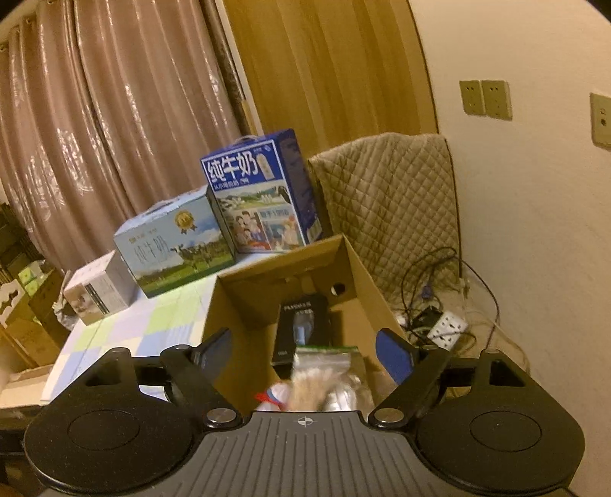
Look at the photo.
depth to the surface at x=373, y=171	70.9 centimeters
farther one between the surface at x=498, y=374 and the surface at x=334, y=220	the surface at x=334, y=220
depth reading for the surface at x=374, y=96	65.8 centimeters
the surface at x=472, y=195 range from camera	69.0 centimeters
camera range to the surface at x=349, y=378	29.7 centimeters
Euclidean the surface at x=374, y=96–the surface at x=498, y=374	77.2 centimeters
